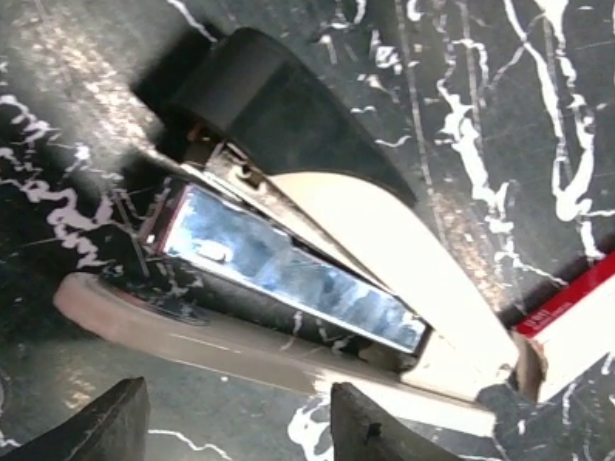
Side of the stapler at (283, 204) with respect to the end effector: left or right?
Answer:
Right.
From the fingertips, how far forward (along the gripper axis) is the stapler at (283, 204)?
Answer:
0.030 metres.
